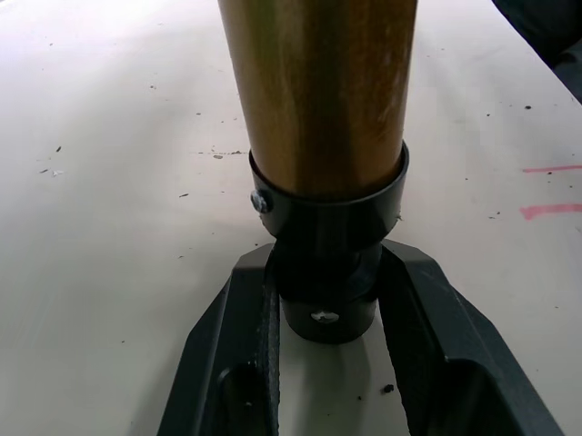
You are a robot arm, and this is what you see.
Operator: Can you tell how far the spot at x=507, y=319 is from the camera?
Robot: Maybe 9.5 centimeters.
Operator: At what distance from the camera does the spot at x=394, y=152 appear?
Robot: Somewhere near 6.1 centimeters.
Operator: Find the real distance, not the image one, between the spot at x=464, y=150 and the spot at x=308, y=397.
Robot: 10.9 centimeters or so.
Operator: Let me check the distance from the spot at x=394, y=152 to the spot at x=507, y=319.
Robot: 6.5 centimeters or so.
